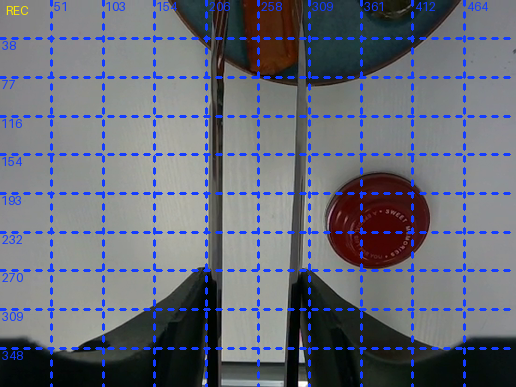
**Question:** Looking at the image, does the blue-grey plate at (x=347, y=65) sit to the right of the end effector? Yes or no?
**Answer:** yes

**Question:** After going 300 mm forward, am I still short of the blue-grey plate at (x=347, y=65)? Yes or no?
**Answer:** no

